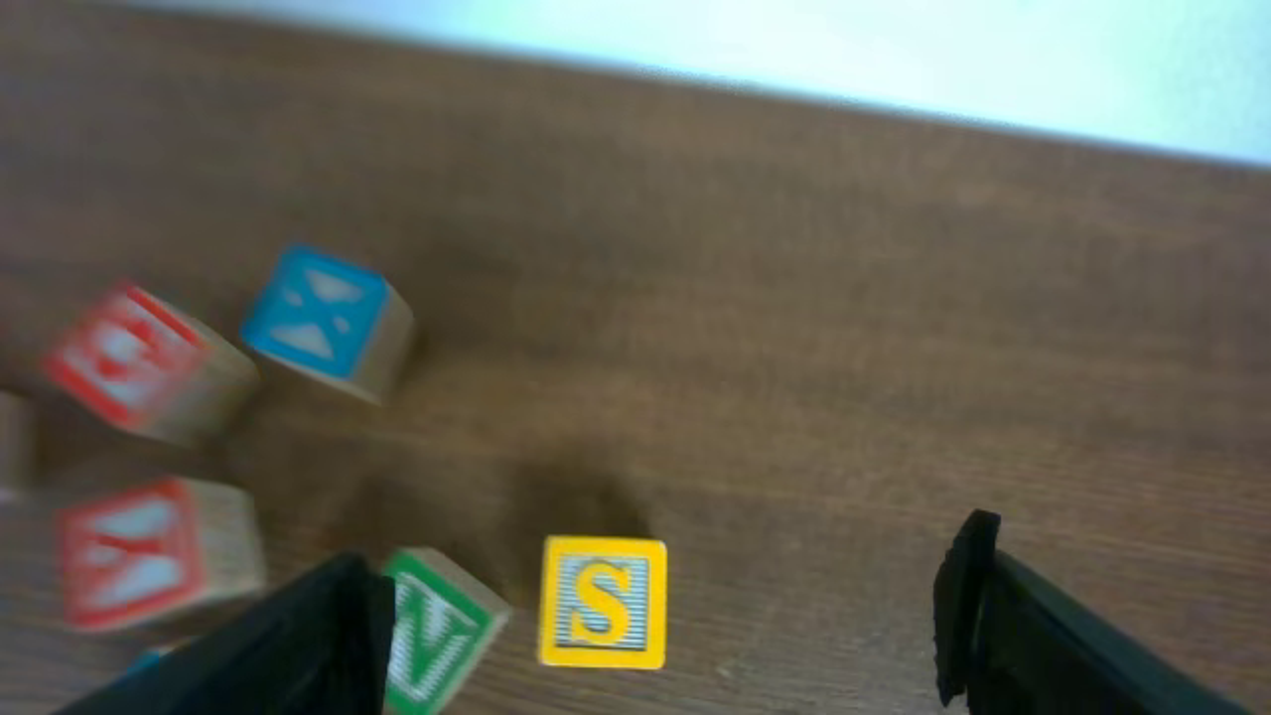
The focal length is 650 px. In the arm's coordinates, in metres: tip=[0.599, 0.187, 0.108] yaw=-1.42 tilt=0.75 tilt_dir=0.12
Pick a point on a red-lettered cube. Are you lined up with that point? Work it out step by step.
Red-lettered cube: at (161, 545)
Going straight down, the gripper lands at: (622, 582)
Offset right in the image ≈ -0.117 m
Offset up in the image ≈ 0.008 m
Image right, in the arm's axes = (cos(yaw), sin(yaw)) = (cos(-1.42), sin(-1.42)) = (0.150, -0.989)
Image up, in the arm's axes = (-sin(yaw), cos(yaw)) = (0.989, 0.150)
Move = offset right × image right + offset up × image up = -0.117 × (0.150, -0.989) + 0.008 × (0.989, 0.150) = (-0.010, 0.117) m
New position = tip + move = (0.599, 0.187) + (-0.010, 0.117) = (0.589, 0.304) m
Length of the move = √((-0.010)² + 0.117²) = 0.117 m
Lined up (within 0.02 m)? 0.117 ≥ 0.02, so no
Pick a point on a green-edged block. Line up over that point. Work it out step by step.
Green-edged block: at (451, 614)
Going straight down, the gripper lands at: (622, 582)
Offset right in the image ≈ -0.043 m
Offset up in the image ≈ -0.009 m
Image right, in the arm's axes = (cos(yaw), sin(yaw)) = (cos(-1.42), sin(-1.42)) = (0.150, -0.989)
Image up, in the arm's axes = (-sin(yaw), cos(yaw)) = (0.989, 0.150)
Move = offset right × image right + offset up × image up = -0.043 × (0.150, -0.989) + (-0.009) × (0.989, 0.150) = (-0.015, 0.041) m
New position = tip + move = (0.599, 0.187) + (-0.015, 0.041) = (0.584, 0.228) m
Length of the move = √((-0.015)² + 0.041²) = 0.044 m
Already lined up (within 0.02 m)? 0.044 ≥ 0.02, so no
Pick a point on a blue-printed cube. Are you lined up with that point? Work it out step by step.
Blue-printed cube: at (332, 320)
Going straight down, the gripper lands at: (622, 582)
Offset right in the image ≈ -0.083 m
Offset up in the image ≈ 0.068 m
Image right, in the arm's axes = (cos(yaw), sin(yaw)) = (cos(-1.42), sin(-1.42)) = (0.150, -0.989)
Image up, in the arm's axes = (-sin(yaw), cos(yaw)) = (0.989, 0.150)
Move = offset right × image right + offset up × image up = -0.083 × (0.150, -0.989) + 0.068 × (0.989, 0.150) = (0.055, 0.092) m
New position = tip + move = (0.599, 0.187) + (0.055, 0.092) = (0.654, 0.279) m
Length of the move = √(0.055² + 0.092²) = 0.107 m
Lined up (within 0.02 m)? 0.107 ≥ 0.02, so no
